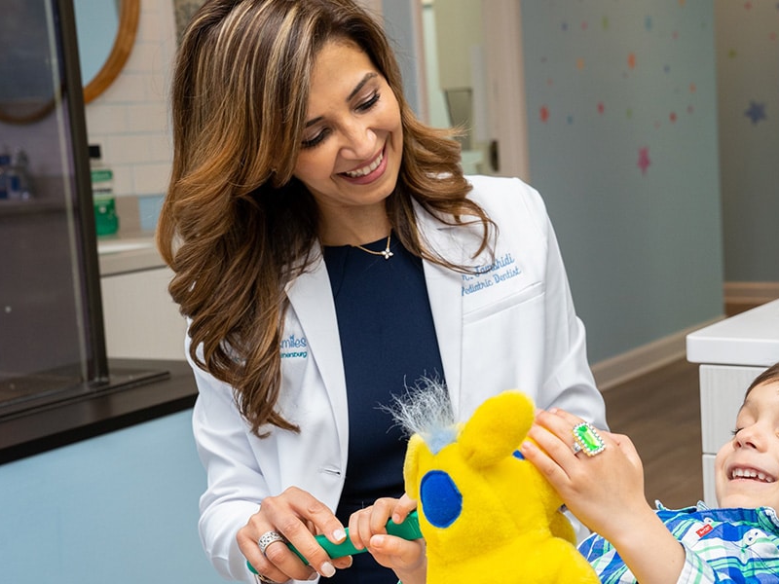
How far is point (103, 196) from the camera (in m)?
3.256
